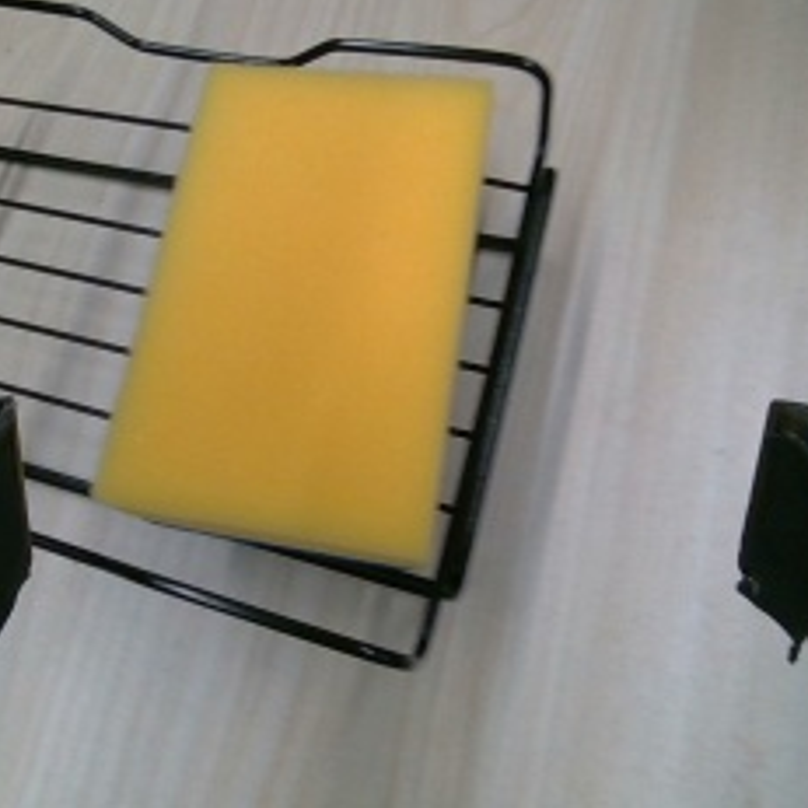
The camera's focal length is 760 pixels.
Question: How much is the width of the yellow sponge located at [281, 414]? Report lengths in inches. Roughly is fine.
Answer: 3 in

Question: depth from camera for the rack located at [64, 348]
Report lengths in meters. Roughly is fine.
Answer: 0.24 m

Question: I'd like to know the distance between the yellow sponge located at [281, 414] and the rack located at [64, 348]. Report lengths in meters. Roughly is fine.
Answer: 0.12 m

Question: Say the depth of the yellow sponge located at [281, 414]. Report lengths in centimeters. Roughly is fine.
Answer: 16 cm

